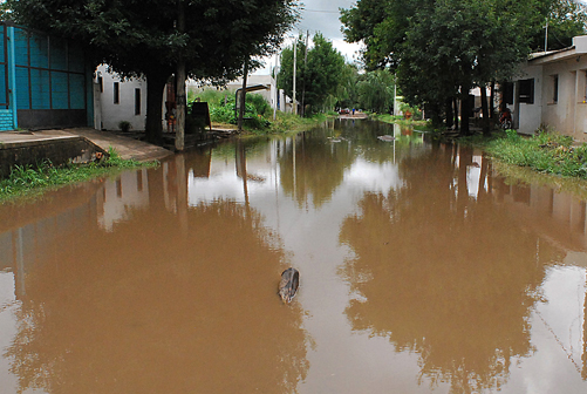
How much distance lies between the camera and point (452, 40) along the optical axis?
19.7 metres

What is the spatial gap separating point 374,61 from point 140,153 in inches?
679

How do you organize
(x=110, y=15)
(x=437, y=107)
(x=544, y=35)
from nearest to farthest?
(x=110, y=15) < (x=544, y=35) < (x=437, y=107)

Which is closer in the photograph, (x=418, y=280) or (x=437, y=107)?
(x=418, y=280)

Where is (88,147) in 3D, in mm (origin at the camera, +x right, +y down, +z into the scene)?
(-4812, -1176, 14879)

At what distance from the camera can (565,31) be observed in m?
30.3

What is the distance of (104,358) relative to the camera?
3.92 m

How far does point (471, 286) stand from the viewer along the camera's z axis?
5.21 meters

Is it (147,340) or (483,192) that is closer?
(147,340)

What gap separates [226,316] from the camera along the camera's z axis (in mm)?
4599

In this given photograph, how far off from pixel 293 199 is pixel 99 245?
12.5ft

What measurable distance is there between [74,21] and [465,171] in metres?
11.2

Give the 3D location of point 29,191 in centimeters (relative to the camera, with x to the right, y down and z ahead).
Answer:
(-443, -9, 1073)

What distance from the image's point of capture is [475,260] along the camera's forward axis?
6037mm

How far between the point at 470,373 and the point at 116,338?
2.33 meters

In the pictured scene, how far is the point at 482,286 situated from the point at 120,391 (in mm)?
3117

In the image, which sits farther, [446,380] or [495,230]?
[495,230]

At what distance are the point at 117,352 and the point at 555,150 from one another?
12.5 m

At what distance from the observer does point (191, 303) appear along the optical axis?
194 inches

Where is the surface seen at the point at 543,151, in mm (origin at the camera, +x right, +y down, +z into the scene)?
(6147, -1111, 14702)

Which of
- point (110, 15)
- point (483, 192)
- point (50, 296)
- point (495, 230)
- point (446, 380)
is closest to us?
point (446, 380)

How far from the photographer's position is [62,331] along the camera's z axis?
4.41 metres

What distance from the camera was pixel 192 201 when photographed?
998cm
